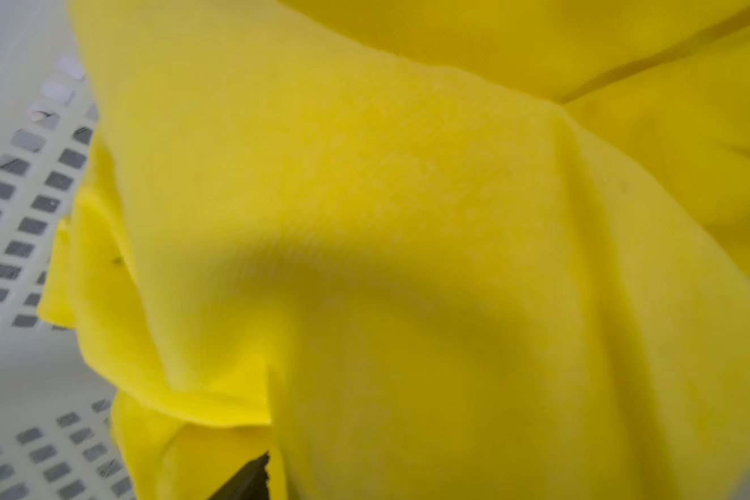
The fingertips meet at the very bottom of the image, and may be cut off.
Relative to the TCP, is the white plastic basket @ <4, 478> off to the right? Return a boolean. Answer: False
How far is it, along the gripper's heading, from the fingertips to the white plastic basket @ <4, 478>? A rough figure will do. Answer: 0.04 m.
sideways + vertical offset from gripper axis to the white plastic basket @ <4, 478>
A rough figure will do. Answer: 0.17 m to the left, then 0.05 m down.
